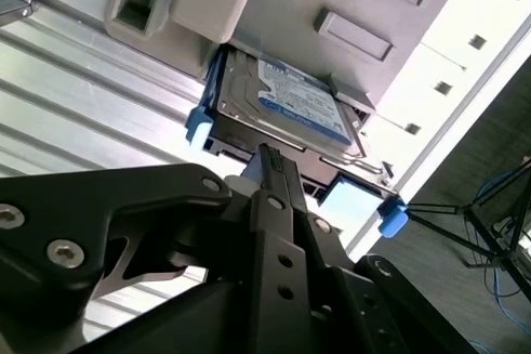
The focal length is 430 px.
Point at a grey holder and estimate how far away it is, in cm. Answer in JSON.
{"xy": [140, 3], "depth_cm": 29.6}
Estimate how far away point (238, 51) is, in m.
0.287
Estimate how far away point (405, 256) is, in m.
1.474
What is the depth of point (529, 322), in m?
1.615
